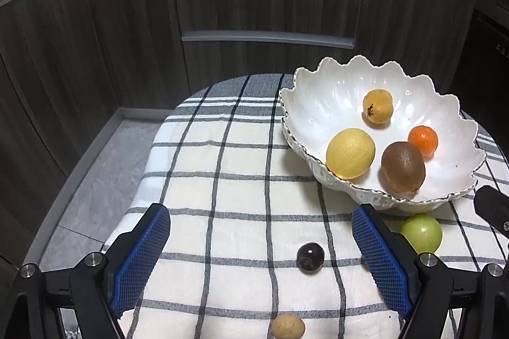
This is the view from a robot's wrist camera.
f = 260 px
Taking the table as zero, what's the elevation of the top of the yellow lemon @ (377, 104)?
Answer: 4.9 cm.
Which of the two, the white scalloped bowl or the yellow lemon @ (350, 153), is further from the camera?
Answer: The white scalloped bowl.
